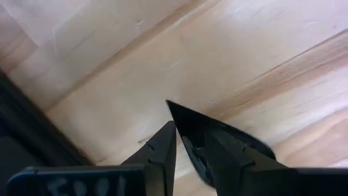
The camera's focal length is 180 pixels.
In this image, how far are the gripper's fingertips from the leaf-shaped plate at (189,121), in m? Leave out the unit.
0.008
